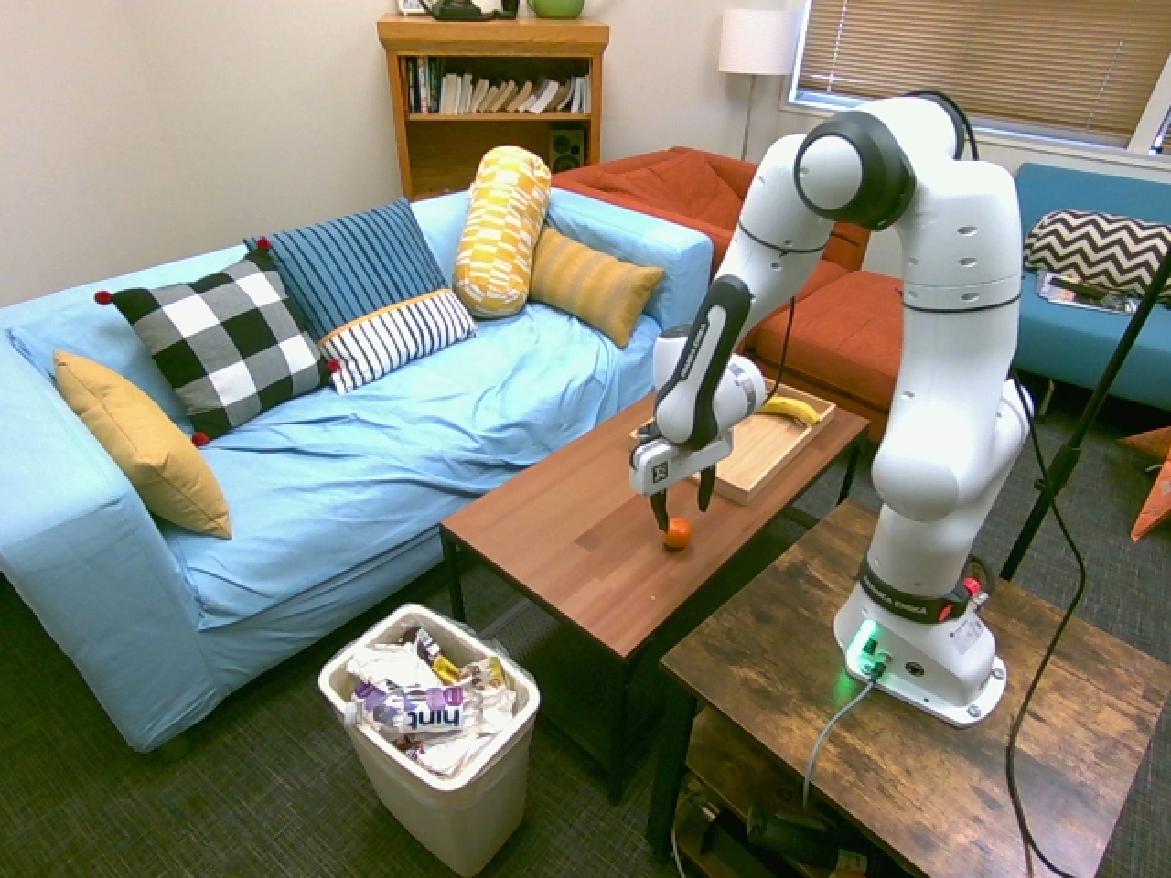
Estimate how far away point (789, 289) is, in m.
0.89
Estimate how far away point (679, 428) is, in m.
0.98
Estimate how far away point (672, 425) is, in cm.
98.8
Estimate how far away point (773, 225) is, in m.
0.84
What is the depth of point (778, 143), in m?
0.82
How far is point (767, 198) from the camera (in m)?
0.83
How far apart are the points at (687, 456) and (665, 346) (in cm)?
20.1
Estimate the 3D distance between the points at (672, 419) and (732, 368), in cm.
12.7
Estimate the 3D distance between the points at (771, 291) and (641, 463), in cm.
35.7
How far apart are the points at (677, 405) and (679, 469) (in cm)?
22.1
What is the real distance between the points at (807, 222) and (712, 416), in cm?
27.3
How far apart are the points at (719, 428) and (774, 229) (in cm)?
27.8
